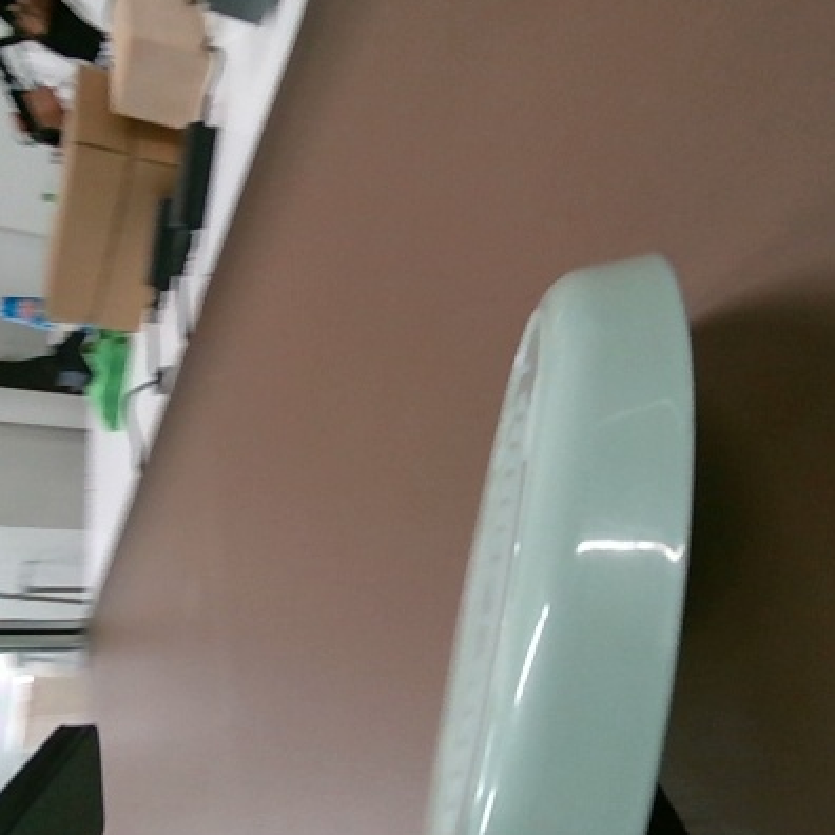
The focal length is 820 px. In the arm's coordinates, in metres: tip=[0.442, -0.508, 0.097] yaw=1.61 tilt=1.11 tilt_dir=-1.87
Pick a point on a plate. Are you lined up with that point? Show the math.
Plate: pixel (589, 591)
Going straight down, the gripper lands at: (708, 705)
Gap right in the image: about 0.067 m (measured parallel to the ground, though from here the point appears left of the landing spot)
Gap up in the image: about 0.028 m
Image right, in the arm's axes = (cos(yaw), sin(yaw)) = (cos(1.61), sin(1.61)) = (-0.039, 0.999)
Image up, in the arm's axes = (-sin(yaw), cos(yaw)) = (-0.999, -0.039)
Move = gap right * image right + gap up * image up = 0.067 * (-0.039, 0.999) + 0.028 * (-0.999, -0.039) = (-0.031, 0.066) m
New position = tip + move = (0.442, -0.508) + (-0.031, 0.066) = (0.411, -0.442) m
Distance to move = sqrt((-0.031)^2 + 0.066^2) = 0.073 m
Lined up (within 0.02 m)? 0.073 >= 0.02, so no
